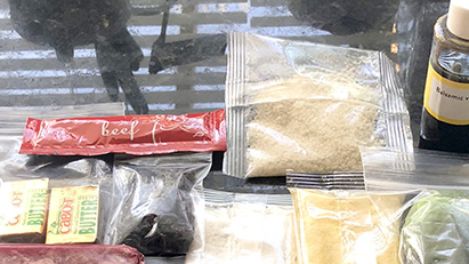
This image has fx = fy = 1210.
Determine whether the bag of breadcrumbs at pixel (307, 108) is wider than 20 cm. (Y/N)
N
Report the longest visible dimension of the red seasoning packet at pixel (123, 135). Reply in plain English.
The longest visible dimension of the red seasoning packet at pixel (123, 135) is 10.4 cm.
